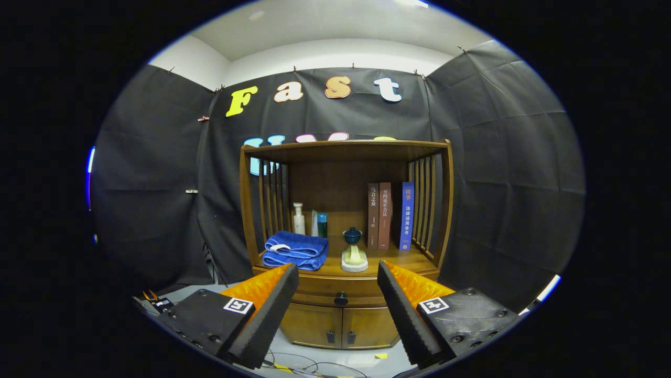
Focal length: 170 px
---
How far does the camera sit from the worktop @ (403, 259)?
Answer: 18.7 inches
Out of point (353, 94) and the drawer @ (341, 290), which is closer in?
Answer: The drawer @ (341, 290)
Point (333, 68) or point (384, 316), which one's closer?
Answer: Point (384, 316)
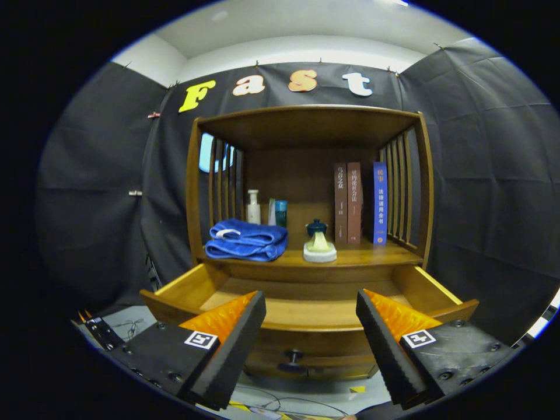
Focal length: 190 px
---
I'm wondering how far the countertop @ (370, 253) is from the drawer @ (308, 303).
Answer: 8.0 inches
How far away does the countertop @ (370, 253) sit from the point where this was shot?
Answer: 16.3 inches
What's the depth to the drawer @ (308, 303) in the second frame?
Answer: 15.6 inches
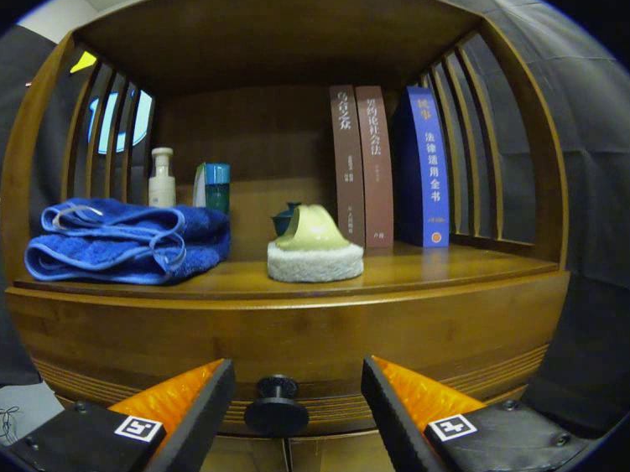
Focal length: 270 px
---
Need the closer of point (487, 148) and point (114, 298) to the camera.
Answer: Point (114, 298)
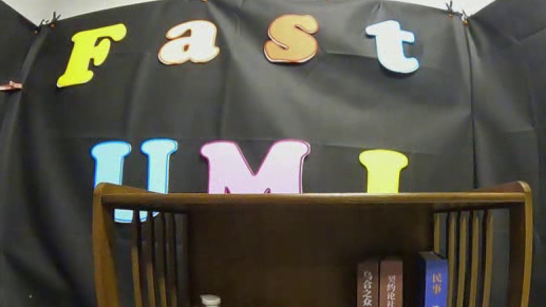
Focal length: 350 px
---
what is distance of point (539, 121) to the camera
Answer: 33.8 inches
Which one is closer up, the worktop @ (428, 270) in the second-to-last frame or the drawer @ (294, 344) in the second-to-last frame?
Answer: The drawer
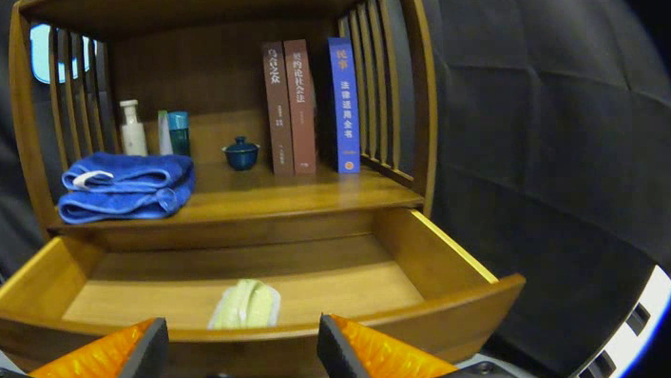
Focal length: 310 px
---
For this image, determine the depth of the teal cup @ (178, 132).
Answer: 19.8 inches
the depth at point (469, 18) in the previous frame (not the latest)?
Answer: 48.3 inches
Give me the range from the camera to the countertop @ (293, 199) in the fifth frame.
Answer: 16.7 inches
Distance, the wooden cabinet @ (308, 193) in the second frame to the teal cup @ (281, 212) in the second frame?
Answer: 6.3 inches
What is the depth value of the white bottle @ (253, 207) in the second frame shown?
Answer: 24.5 inches
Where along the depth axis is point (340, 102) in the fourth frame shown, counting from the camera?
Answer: 43.7 inches
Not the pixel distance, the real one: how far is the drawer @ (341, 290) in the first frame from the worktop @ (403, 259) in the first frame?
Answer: 8.6 inches
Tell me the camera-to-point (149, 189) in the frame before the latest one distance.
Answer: 40.9 inches
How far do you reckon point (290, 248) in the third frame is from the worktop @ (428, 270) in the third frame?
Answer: 4.5 inches
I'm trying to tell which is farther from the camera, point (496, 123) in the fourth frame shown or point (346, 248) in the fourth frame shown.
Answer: Point (496, 123) in the fourth frame shown
